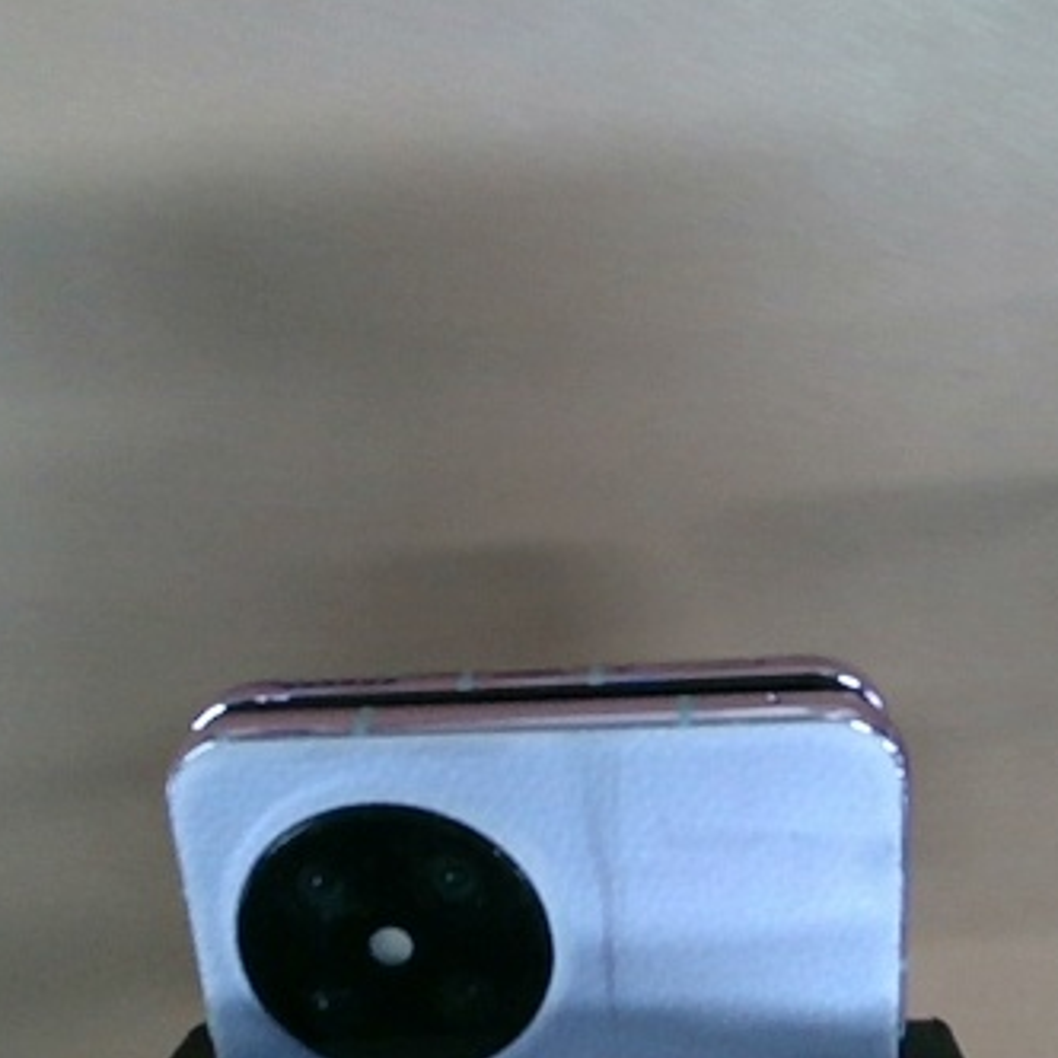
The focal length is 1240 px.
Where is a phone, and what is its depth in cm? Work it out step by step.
Location: (552, 935)
Edge pixels: (208, 1011), (900, 1011)
Apparent span = 900 − 208 = 692 px
True span ≈ 7.4 cm
Distance from the camera = focal length × true span ÷ apparent span = 1240 × 7.4 ÷ 692 = 13.3 cm
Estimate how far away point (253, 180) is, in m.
0.19
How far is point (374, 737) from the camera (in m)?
0.12
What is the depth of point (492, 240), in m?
0.19
